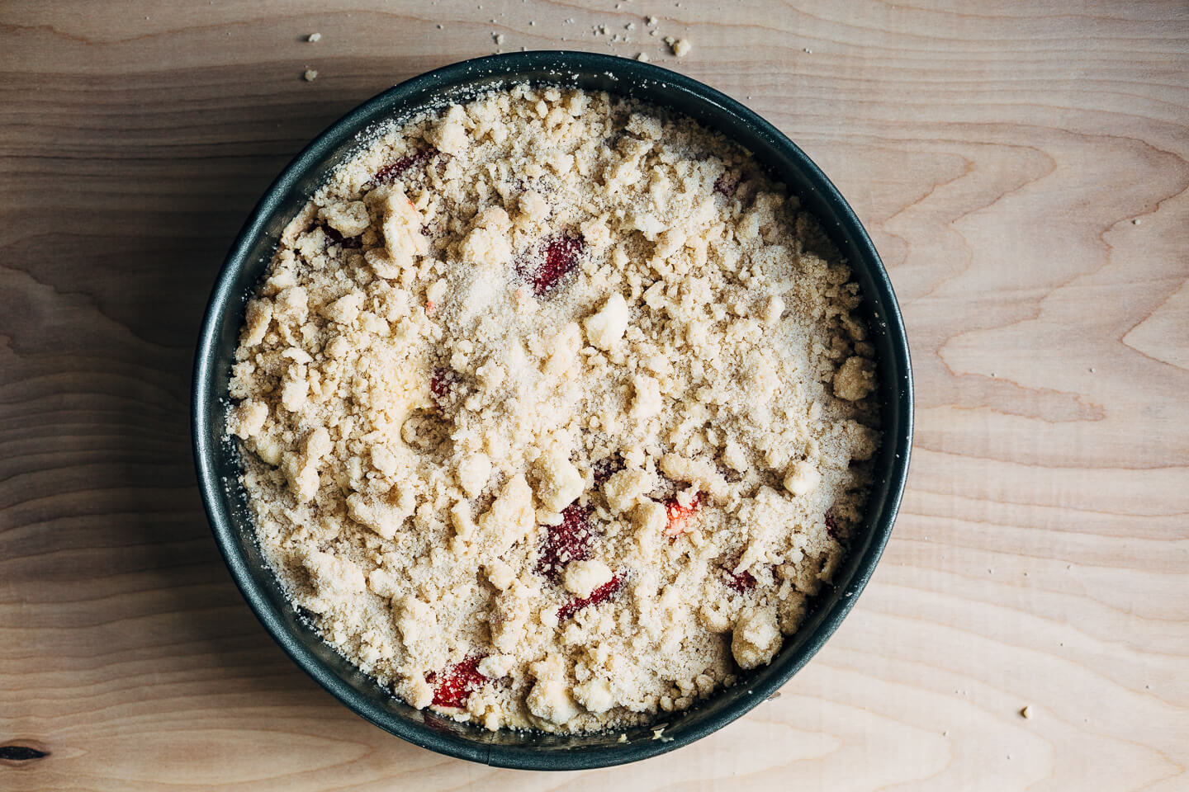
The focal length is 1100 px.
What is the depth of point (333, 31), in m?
0.429
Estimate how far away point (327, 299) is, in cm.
37.5
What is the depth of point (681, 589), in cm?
37.6
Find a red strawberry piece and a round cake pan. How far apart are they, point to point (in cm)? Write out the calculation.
Red strawberry piece: pixel (565, 542), depth ~ 37.9 cm
Round cake pan: pixel (227, 461), depth ~ 38.3 cm
Offset in the image plane ~ 12.1 cm
Depth offset = 38.3 - 37.9 = 0.4 cm
Distance = sqrt(offset in the image plane**2 + depth offset**2) = sqrt(12.1**2 + 0.4**2) = 12.1 cm
